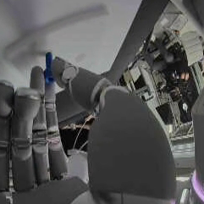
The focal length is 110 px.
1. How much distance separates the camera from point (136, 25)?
About 17.1 centimeters.
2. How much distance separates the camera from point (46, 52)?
About 11.3 centimeters.
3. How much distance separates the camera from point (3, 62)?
About 8.6 centimeters.
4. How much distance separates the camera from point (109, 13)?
About 11.5 centimeters.
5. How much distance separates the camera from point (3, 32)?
About 6.4 centimeters.
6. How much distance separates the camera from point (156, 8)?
About 15.0 centimeters.
